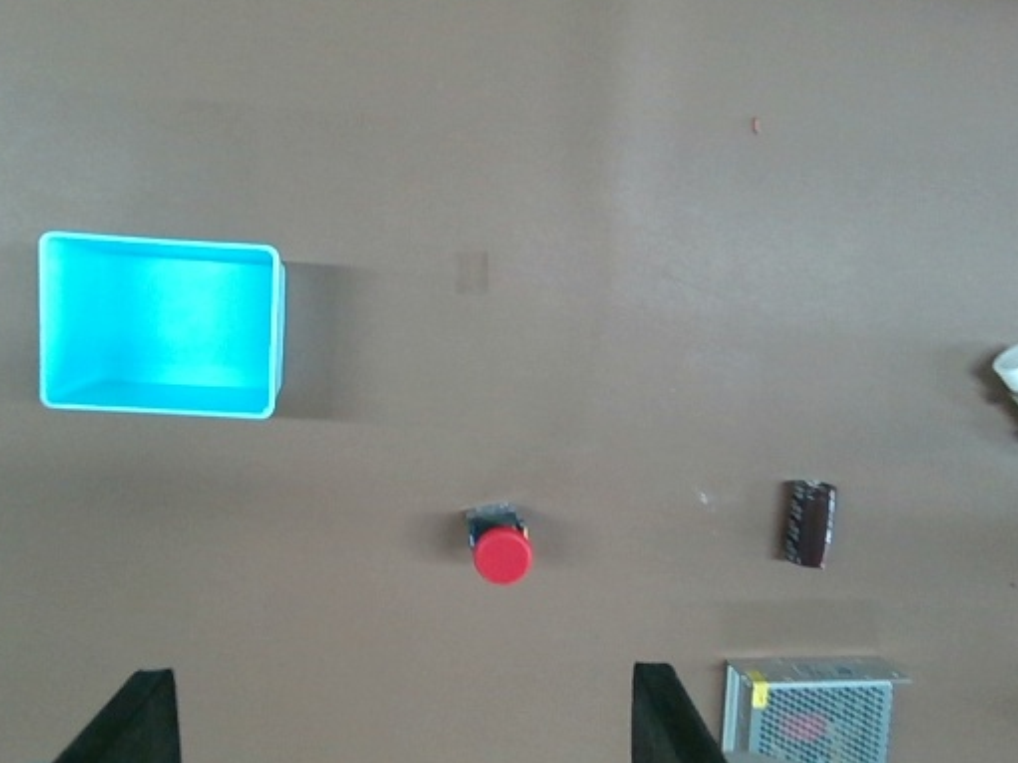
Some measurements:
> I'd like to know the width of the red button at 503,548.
3.7cm
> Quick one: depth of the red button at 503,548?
51.2cm
